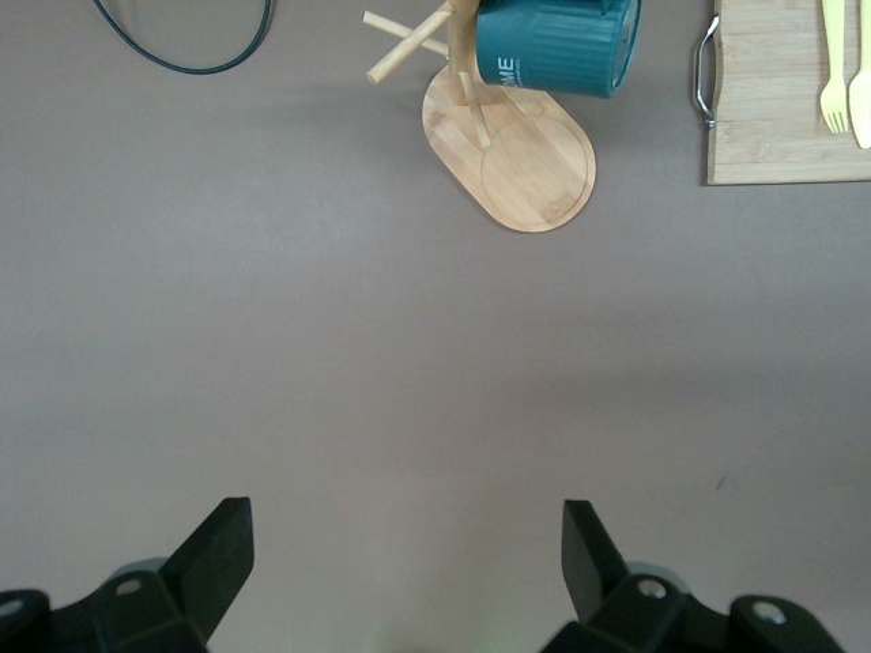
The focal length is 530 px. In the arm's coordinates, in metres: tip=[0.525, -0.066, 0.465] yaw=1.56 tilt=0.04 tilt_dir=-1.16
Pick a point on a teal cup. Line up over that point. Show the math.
Teal cup: pixel (569, 46)
Where the gripper would land: (445, 343)
Error right in the picture ≈ 0.093 m
Error up in the picture ≈ 0.232 m
Picture right, in the arm's axes = (cos(yaw), sin(yaw)) = (cos(1.56), sin(1.56)) = (0.011, 1.000)
Picture up, in the arm's axes = (-sin(yaw), cos(yaw)) = (-1.000, 0.011)
Move = error right * picture right + error up * picture up = 0.093 * (0.011, 1.000) + 0.232 * (-1.000, 0.011) = (-0.231, 0.096) m
Goal = tip + move = (0.525, -0.066) + (-0.231, 0.096) = (0.294, 0.030) m
Distance to move = sqrt((-0.231)^2 + 0.096^2) = 0.250 m
Lined up to begin with (within 0.02 m)? 0.250 >= 0.02, so no
